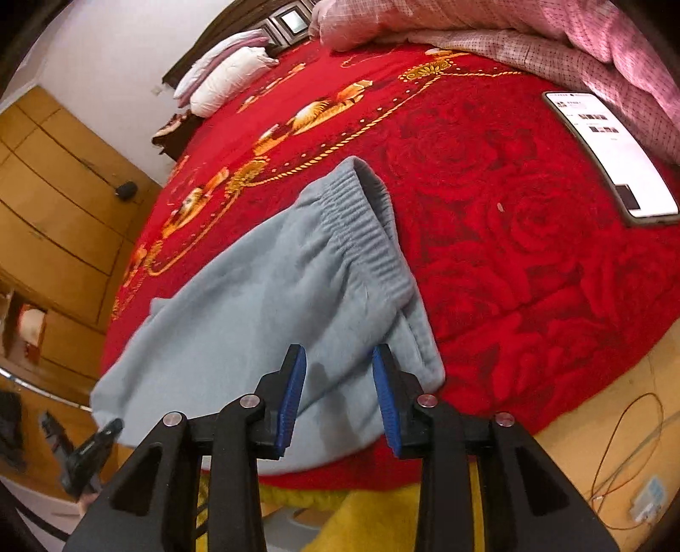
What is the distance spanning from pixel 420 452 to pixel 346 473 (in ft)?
0.251

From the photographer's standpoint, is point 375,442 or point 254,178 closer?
point 375,442

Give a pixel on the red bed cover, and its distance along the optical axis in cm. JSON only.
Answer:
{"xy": [510, 238], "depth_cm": 12.5}

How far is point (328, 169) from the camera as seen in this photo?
232 mm

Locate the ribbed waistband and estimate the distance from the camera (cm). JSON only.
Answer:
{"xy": [366, 230], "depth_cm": 13.8}

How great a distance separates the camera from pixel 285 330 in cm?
14.7

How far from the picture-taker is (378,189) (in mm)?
160

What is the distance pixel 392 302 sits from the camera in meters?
0.128

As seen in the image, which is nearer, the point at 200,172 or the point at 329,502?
the point at 329,502

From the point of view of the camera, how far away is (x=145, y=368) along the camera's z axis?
233 mm

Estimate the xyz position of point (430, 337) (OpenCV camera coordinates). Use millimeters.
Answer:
(44, 26, 121)

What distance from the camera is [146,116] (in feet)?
4.859

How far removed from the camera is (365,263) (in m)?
0.137

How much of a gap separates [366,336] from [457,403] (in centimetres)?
5.7

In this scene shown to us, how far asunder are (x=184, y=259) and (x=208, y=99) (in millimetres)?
1328

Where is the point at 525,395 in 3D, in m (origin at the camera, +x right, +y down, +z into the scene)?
(0.086, 0.052, 0.092)

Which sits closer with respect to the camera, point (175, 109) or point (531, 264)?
point (531, 264)

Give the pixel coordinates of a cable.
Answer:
(620, 466)

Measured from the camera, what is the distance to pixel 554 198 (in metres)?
0.117

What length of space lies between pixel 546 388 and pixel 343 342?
0.354ft

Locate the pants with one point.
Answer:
(255, 306)

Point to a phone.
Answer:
(613, 157)
